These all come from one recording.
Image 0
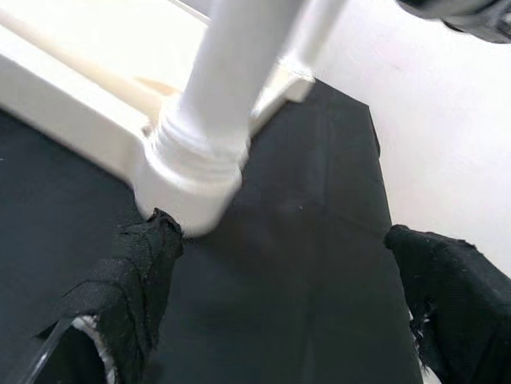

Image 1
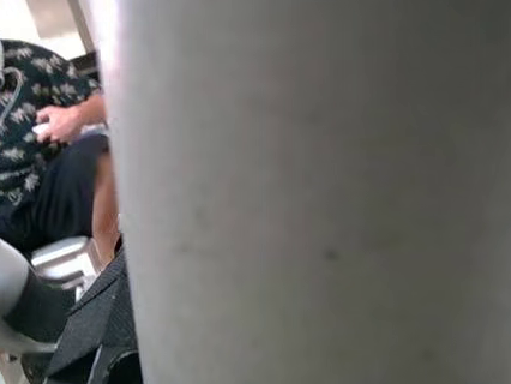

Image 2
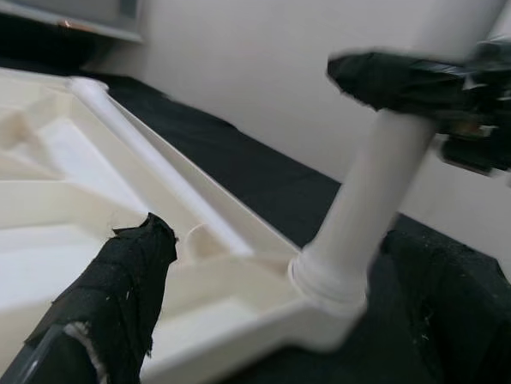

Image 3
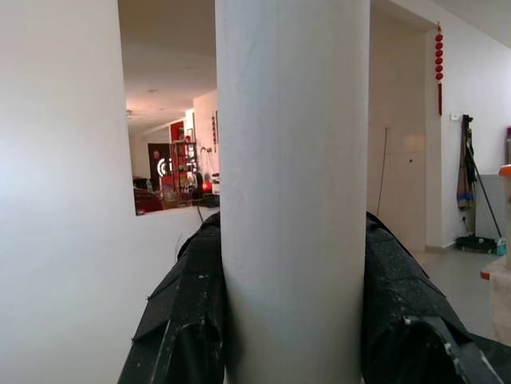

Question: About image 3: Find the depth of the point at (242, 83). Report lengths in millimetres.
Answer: 63

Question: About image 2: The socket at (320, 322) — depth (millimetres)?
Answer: 209

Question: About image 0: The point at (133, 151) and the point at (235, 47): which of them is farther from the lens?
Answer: point at (133, 151)

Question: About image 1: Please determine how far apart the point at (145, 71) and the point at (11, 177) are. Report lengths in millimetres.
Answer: 1270

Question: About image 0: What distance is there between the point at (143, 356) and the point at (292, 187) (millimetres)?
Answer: 284

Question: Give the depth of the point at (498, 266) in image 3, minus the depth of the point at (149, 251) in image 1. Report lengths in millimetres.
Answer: 862

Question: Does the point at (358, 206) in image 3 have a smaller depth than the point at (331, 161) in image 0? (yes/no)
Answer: yes

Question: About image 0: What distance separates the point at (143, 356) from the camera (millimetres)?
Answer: 77

